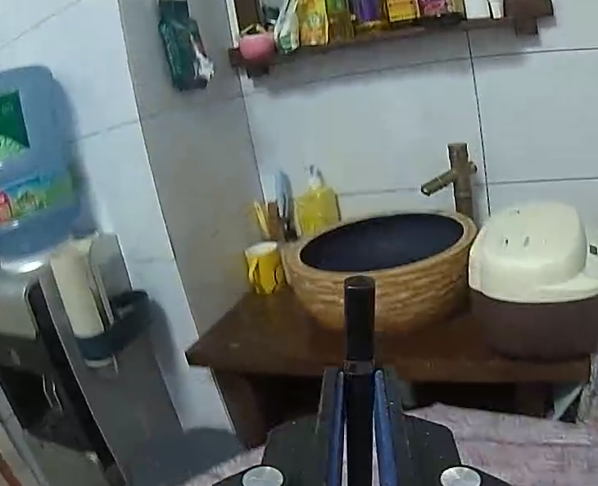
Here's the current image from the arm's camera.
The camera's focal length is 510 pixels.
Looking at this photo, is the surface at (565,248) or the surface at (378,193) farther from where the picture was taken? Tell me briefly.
Looks like the surface at (378,193).
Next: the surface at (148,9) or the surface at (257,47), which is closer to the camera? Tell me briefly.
It's the surface at (148,9).
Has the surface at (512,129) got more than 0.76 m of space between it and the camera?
Yes
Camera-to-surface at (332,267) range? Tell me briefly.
The depth is 1.090 m.
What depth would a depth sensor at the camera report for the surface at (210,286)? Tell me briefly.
I'd estimate 1.149 m.
